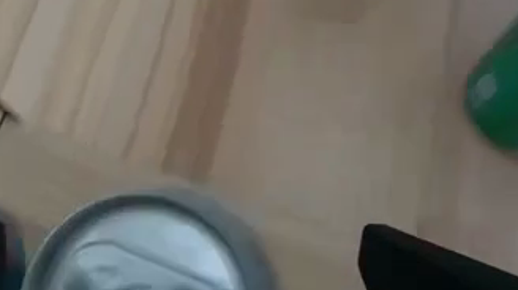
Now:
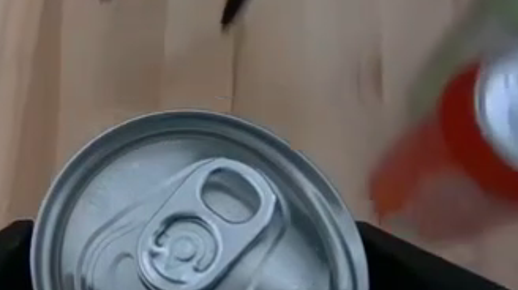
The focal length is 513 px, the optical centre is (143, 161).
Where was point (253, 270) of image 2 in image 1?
moved
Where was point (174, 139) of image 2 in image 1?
moved
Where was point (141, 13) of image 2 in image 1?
out of view
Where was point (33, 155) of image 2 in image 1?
[214, 53]
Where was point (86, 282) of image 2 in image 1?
moved
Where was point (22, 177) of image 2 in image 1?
[200, 74]
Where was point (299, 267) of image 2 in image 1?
moved
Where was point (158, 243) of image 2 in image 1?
moved
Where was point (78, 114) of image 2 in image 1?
[268, 17]
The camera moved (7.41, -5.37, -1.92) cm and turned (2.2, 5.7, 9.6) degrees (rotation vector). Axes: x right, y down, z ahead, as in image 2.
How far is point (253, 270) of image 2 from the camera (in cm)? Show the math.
Match in image 1: it moved, so can't triangulate
Depth ≈ 8.7 cm
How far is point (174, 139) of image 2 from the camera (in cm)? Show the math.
Match in image 1: it moved, so can't triangulate
Depth ≈ 10.0 cm
